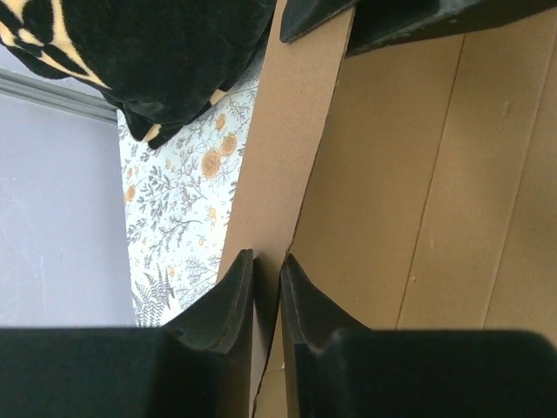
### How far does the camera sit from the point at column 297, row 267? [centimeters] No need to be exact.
13

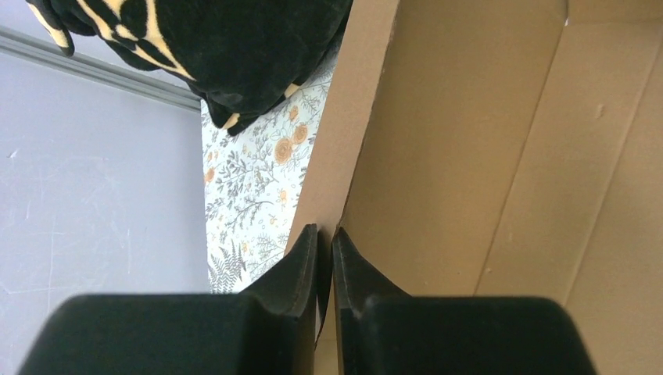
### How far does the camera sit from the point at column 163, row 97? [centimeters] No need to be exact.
70

